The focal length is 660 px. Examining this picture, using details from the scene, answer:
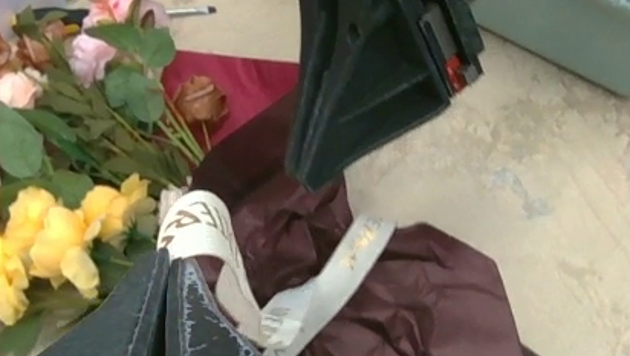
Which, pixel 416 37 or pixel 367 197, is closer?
pixel 416 37

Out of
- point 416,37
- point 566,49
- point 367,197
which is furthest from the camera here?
point 566,49

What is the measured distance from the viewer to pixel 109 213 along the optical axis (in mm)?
435

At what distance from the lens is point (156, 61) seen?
54.3 cm

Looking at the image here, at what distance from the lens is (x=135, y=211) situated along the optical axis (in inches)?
17.78

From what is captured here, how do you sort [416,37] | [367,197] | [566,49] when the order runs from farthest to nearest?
[566,49]
[367,197]
[416,37]

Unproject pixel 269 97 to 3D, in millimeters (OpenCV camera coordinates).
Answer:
(-42, -72, 582)

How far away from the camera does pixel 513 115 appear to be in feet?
2.18

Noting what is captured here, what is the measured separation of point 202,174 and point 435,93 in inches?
8.04

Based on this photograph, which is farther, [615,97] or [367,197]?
[615,97]

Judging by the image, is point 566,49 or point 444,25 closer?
point 444,25

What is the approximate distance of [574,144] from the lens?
65.7cm

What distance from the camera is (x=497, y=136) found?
25.43 inches

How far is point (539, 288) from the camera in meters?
0.57

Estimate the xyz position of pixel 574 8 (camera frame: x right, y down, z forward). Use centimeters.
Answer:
(22.9, -15.4, 63.6)

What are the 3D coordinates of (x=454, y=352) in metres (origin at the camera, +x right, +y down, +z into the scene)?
(0.088, 0.113, 0.454)

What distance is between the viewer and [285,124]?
517 mm

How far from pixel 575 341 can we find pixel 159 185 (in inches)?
13.39

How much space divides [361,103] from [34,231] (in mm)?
246

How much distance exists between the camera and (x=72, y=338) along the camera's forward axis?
9.0 centimetres

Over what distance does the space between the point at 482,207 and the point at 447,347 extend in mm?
176

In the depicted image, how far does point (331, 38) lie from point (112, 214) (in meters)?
0.20

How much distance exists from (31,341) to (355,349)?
0.22m
